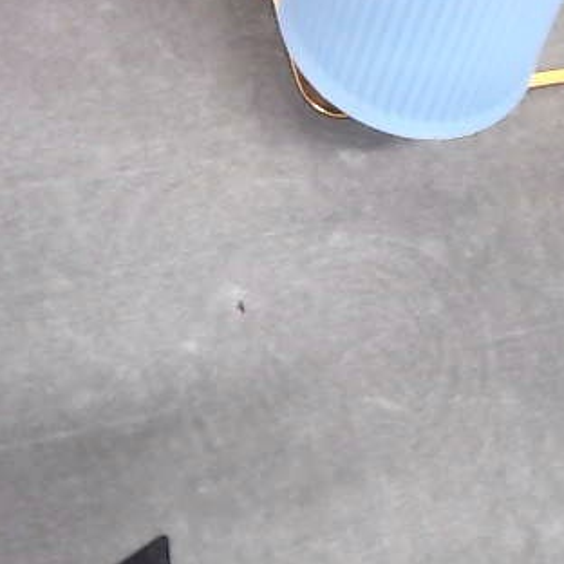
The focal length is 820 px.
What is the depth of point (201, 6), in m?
0.295
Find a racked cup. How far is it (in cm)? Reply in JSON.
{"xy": [416, 24], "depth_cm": 21.6}
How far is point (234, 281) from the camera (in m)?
0.270
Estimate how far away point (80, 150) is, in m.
0.269
